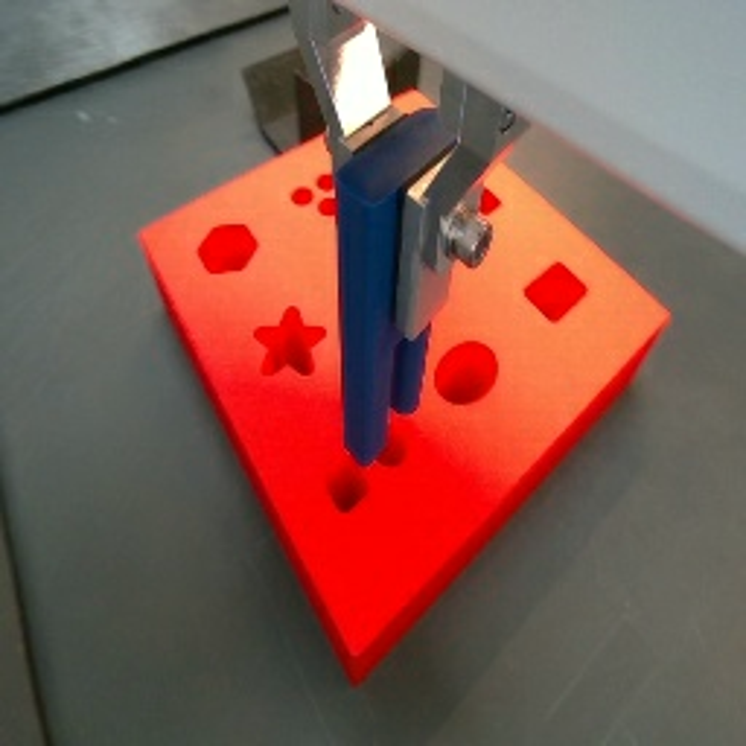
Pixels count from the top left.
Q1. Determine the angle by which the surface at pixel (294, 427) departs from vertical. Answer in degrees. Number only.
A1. 88

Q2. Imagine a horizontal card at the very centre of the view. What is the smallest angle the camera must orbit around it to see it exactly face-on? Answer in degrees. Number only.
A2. 37

